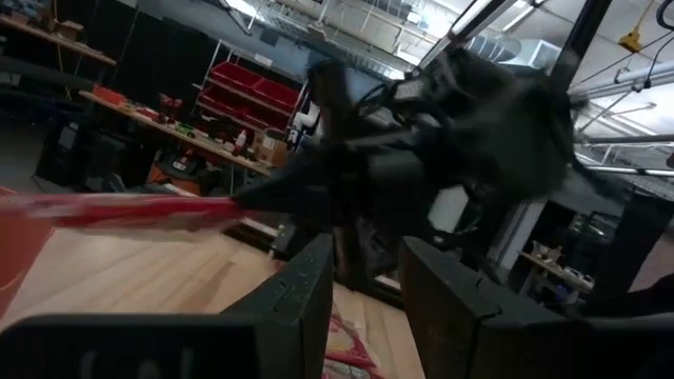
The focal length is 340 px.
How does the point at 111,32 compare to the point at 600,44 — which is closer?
the point at 600,44

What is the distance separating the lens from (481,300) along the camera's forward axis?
0.064 meters

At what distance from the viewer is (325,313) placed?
9.3 centimetres

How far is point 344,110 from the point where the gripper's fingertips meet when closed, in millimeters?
151

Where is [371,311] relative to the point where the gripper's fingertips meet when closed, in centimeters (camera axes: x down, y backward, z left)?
(23.0, -60.6, -5.7)

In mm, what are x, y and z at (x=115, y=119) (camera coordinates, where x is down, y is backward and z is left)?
(-637, -2945, 1953)

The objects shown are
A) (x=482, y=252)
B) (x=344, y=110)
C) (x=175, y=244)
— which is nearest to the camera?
(x=344, y=110)

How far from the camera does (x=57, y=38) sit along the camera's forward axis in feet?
10.179

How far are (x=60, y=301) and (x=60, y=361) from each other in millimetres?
445

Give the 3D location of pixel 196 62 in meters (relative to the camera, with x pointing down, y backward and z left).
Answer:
(-1.482, -3.864, 1.630)

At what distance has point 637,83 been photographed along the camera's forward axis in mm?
2838

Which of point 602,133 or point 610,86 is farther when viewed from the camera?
point 602,133

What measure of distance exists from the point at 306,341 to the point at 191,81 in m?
4.335

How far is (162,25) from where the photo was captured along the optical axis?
3.784 meters

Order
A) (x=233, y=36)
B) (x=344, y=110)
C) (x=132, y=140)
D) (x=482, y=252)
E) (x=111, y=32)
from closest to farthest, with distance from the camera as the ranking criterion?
(x=344, y=110) → (x=482, y=252) → (x=132, y=140) → (x=111, y=32) → (x=233, y=36)

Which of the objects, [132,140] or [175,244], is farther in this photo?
[132,140]

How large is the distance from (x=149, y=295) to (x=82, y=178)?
2.844 metres

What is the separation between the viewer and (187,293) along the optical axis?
0.487 m

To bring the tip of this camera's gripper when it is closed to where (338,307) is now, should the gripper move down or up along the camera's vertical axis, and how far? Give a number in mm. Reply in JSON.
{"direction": "down", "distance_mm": 205}

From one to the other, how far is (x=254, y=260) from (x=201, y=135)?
2.954 metres

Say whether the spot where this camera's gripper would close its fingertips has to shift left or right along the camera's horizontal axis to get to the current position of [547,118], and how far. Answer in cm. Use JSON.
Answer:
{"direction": "right", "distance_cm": 12.7}

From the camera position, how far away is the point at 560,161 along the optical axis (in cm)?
22.5

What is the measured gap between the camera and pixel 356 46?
183.95 inches

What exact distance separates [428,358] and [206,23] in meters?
5.316

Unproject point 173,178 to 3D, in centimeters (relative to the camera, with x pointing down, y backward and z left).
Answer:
(-12.2, -295.1, 144.4)

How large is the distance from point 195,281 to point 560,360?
554mm

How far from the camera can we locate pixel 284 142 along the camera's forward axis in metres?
3.253
